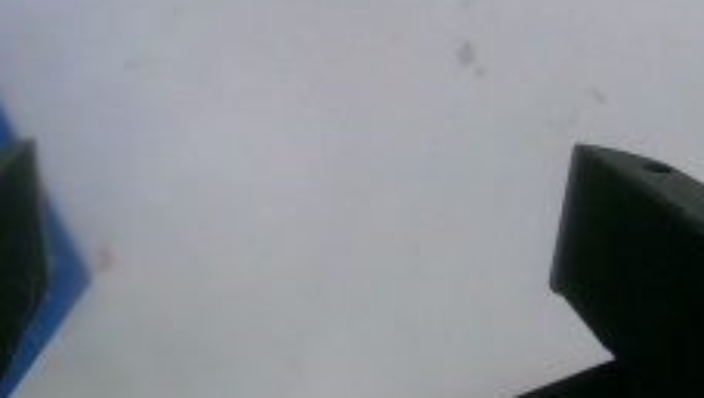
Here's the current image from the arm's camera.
- What's the camera depth reading for point (328,220)? A rough figure will do. Reply in plain English.
- Looks like 310 millimetres.
- Is point (47,69) less than 100 millimetres away from where the picture was taken? Yes or no?
- no
- Give me the range from the camera to point (159,340). A rough figure will do. Reply in plain English.
- 319 millimetres, roughly.
- Is the distance from the camera to point (489,254) smaller than the distance from the camera to point (199,26)? Yes or no?
- no
- What's the straight distance from point (328,220) over to point (199,26)? A rough figure will do. Reply in plain English.
- About 105 millimetres, straight-line.
- How far back from the lens is point (325,192)? A rough figure will do. Reply in plain English.
- Close to 305 millimetres.
- Find out if point (458,57) is farther than 200 millimetres from the camera
Yes or no?
- yes
